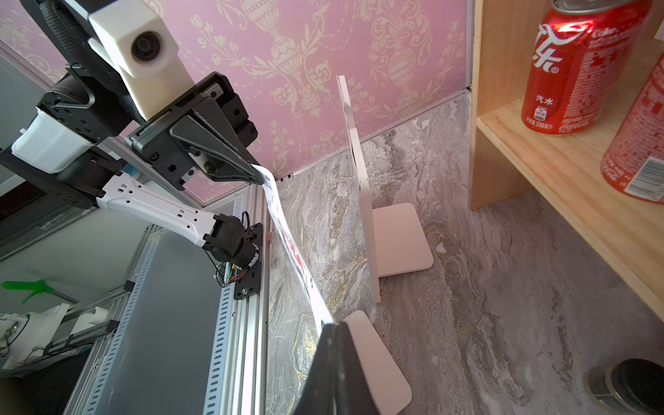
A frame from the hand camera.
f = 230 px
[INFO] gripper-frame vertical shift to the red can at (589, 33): up by 12 centimeters
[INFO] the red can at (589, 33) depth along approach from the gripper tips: 15 centimeters
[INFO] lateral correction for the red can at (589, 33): right
